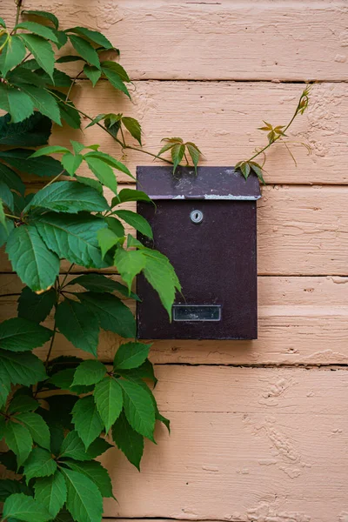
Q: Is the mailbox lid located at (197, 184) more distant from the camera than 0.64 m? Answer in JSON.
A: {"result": true}
